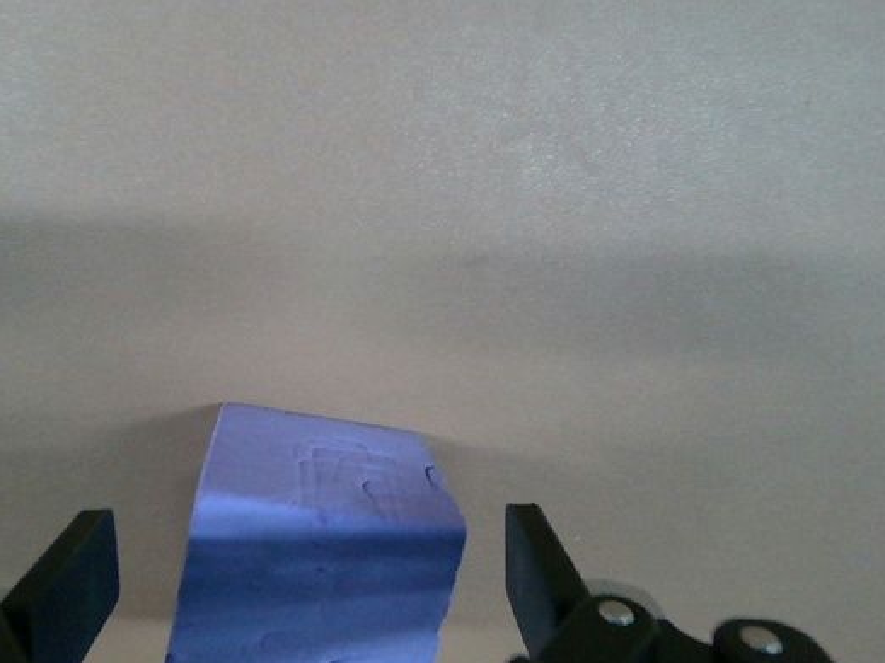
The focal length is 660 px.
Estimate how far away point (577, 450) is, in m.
0.210
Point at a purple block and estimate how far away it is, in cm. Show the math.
Position in the image: (316, 546)
Endpoints: (188, 538), (454, 584)
Apparent size = √((454 - 188)² + (584 - 538)²) = 270 px
Physical size ≈ 6.1 cm
Distance = focal length · physical size / apparent size = 660 · 6.1 / 270 = 14.9 cm
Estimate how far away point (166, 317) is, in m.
0.193
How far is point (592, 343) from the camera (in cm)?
20.6
